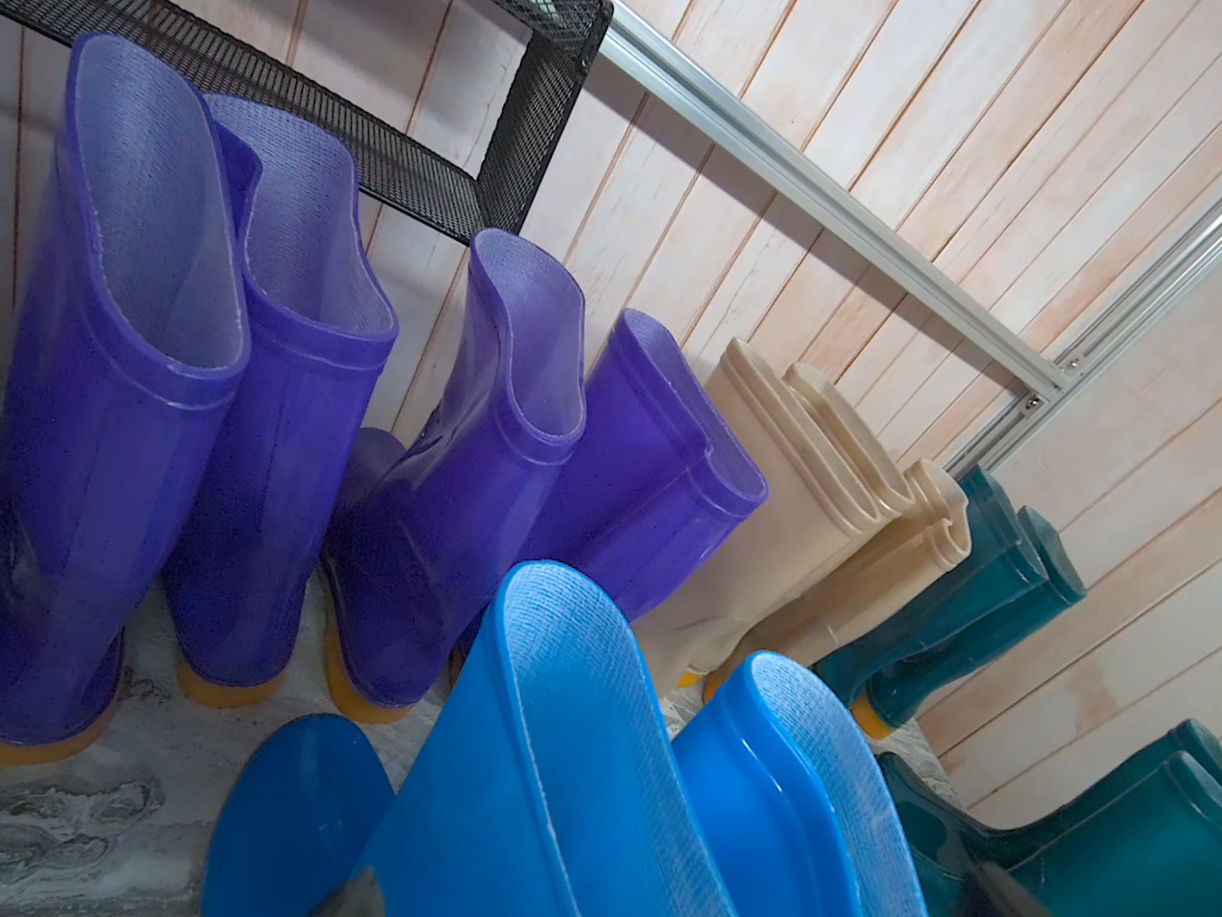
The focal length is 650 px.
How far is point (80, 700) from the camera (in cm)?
28.5
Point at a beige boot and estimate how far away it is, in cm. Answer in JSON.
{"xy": [914, 551], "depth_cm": 47.8}
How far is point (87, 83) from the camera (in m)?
0.208
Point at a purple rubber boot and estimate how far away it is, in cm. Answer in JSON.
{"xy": [426, 534], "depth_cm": 32.3}
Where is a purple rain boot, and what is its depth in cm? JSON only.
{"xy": [130, 354], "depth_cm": 16.9}
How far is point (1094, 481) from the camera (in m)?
0.776
